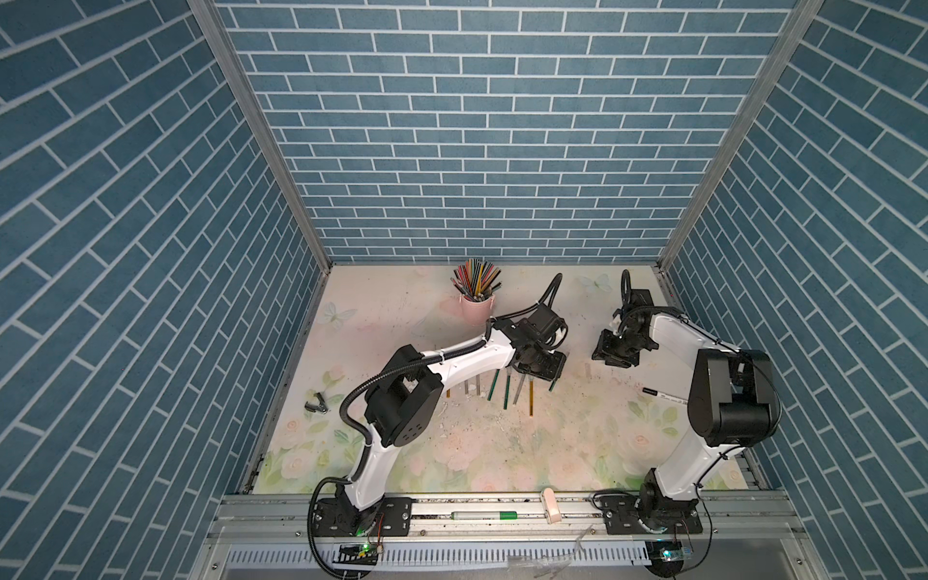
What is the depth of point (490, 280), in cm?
101.2
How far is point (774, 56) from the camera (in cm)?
77.7
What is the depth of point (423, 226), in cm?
115.8
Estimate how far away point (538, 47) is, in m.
0.774
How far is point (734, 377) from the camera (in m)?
0.543
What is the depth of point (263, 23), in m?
0.741
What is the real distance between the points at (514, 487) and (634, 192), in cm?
86.8
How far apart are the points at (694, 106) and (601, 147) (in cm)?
22.6
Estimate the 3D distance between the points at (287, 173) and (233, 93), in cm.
21.7
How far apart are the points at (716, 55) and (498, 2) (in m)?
0.496
